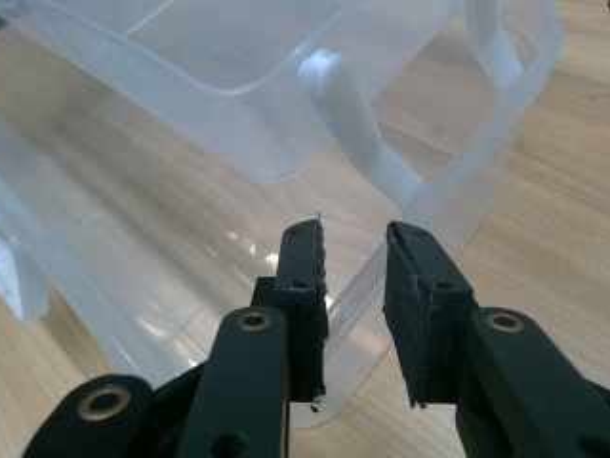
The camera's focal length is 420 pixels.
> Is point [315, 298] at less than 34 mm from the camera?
No.
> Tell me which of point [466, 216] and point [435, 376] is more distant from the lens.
Point [466, 216], by depth.
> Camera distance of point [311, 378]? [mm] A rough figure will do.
Point [311, 378] sits about 79 mm away.
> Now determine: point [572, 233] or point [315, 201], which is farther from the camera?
Point [315, 201], I'd say.
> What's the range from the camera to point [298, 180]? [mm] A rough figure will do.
Roughly 261 mm from the viewpoint.
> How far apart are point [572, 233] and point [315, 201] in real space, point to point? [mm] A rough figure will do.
They're about 138 mm apart.
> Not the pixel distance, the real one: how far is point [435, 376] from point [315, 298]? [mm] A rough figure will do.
27 mm
